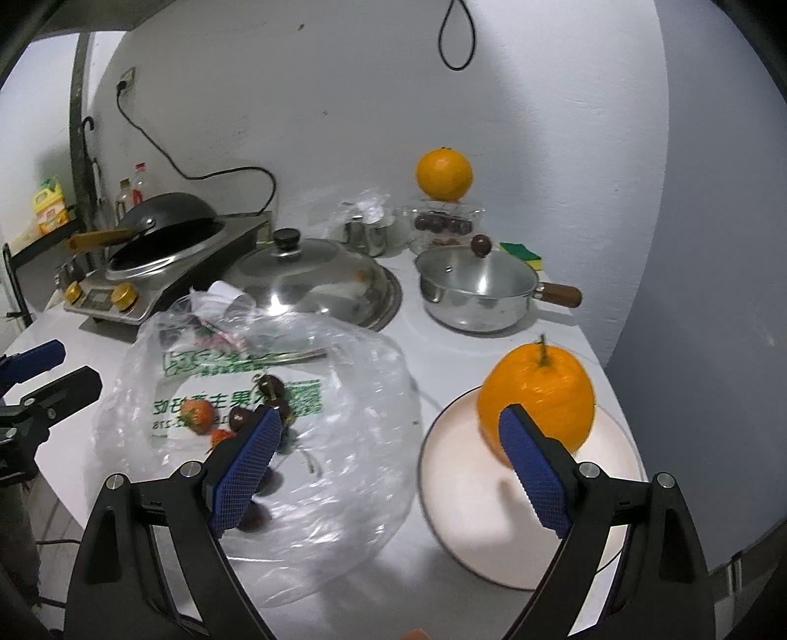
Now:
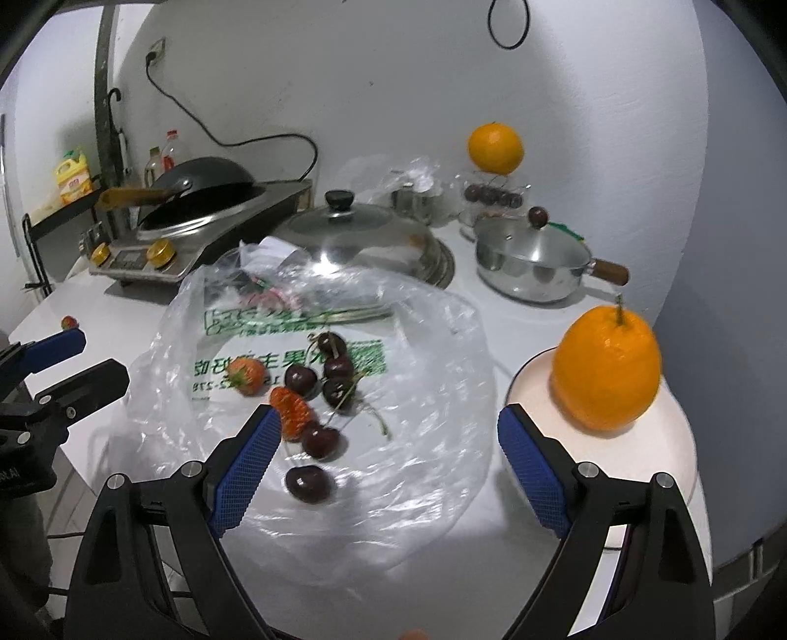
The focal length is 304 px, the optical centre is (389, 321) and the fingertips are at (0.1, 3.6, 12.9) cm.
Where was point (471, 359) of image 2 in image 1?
[391, 402]
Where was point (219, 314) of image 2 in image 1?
[176, 355]
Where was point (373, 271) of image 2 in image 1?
[308, 315]
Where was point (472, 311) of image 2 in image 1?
[396, 354]
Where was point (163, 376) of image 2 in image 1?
[125, 417]
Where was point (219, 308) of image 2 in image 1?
[177, 350]
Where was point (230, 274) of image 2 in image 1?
[184, 318]
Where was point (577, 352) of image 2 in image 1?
[495, 395]
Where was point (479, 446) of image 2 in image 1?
[390, 487]
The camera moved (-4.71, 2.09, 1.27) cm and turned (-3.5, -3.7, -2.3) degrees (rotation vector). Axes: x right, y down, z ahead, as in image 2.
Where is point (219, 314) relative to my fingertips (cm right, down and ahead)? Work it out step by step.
Match in image 1: (176, 355)
Lens distortion: too large to triangulate
Depth by eye ≈ 30.5 cm
Right of the camera ≈ -19.2 cm
Down from the camera ≈ -0.8 cm
Offset = (right, down, depth) - fingertips = (-19.2, -0.8, 30.5) - (0.1, 3.6, 12.9) = (-19.3, -4.4, 17.6) cm
Would the fingertips close on that exact spot? no
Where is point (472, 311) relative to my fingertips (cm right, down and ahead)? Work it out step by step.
Match in image 1: (396, 354)
Lens distortion: small
Corrected for the turn = (396, 354) rotated by (3.5, 3.7, 2.3) degrees = (415, 336)
Parallax in x = 415 - 472 = -57 px
Pixels from centre = 415 - 389 = 26 px
Depth = (focal length · move right - pixels from centre · move ahead) / parallax = (304 · (-4.71) - 26 · 1.27) / (-57) = (-1431.84 - 33.02) / (-57) = -1464.86 / (-57) = 25.7 cm
Right of the camera ≈ 7.2 cm
Down from the camera ≈ -0.8 cm
Offset = (right, down, depth) - fingertips = (7.2, -0.8, 25.7) - (0.1, 3.6, 12.9) = (7.1, -4.4, 12.8) cm
Would the fingertips close on that exact spot? no
